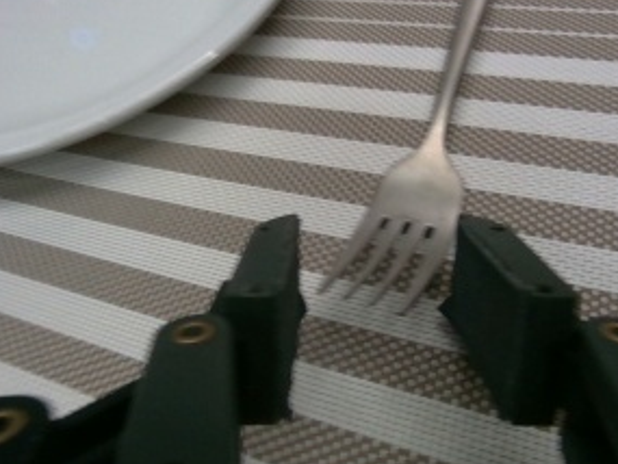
[INFO] nearer to lens (the spot at (590, 447) / the spot at (402, 176)): The spot at (590, 447).
[INFO] depth reading for the spot at (44, 248): 14.6 cm.
[INFO] distance camera to the spot at (74, 133): 14.3 cm.
[INFO] the spot at (118, 256) range from camera: 13.9 cm.
[INFO] the spot at (608, 70) distance to camera: 13.7 cm.
[INFO] viewer distance to the spot at (556, 371): 6.9 cm.
[INFO] the spot at (608, 70) / the spot at (590, 447) distance: 12.1 cm.
[INFO] est. distance the spot at (556, 371) to the spot at (74, 133): 13.9 cm.
